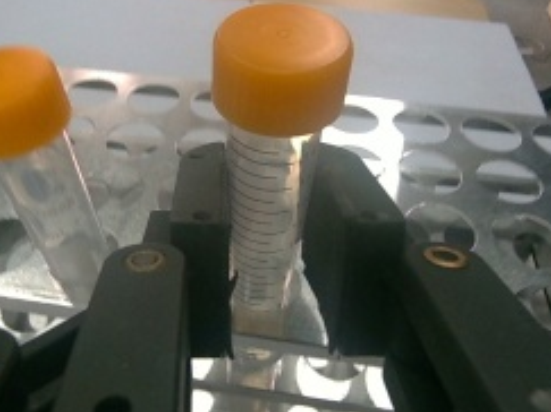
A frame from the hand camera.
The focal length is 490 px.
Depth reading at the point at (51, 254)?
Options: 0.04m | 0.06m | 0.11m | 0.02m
0.11m
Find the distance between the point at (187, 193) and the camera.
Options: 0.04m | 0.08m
0.08m
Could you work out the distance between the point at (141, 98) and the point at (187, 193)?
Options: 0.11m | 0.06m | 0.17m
0.11m
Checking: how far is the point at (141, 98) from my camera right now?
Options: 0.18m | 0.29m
0.18m
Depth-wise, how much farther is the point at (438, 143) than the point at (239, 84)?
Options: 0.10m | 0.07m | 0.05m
0.10m
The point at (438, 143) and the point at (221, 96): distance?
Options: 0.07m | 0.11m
0.11m
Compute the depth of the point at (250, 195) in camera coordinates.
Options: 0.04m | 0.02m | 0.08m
0.08m
